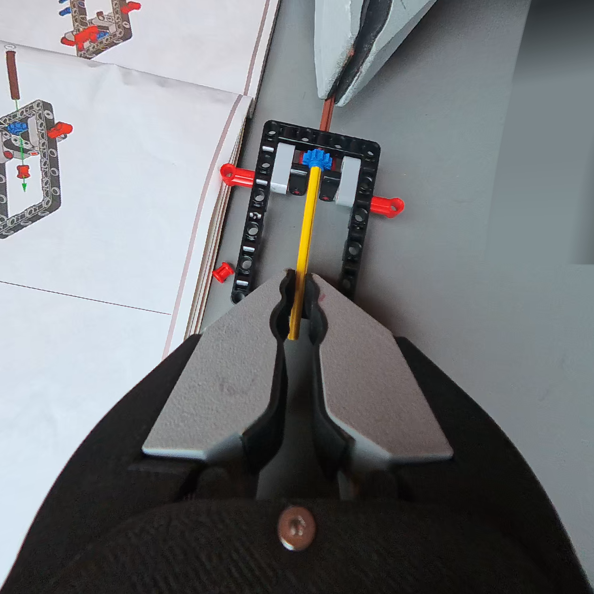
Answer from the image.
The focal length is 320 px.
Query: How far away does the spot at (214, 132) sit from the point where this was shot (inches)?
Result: The estimated depth of the spot at (214, 132) from the camera is 6.5 in.
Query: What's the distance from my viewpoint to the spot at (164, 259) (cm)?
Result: From where the picture was taken, the spot at (164, 259) is about 15.2 cm away.
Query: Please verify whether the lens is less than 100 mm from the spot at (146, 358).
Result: no
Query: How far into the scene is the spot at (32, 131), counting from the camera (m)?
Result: From where the picture was taken, the spot at (32, 131) is about 0.161 m away.
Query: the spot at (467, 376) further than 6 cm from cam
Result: yes
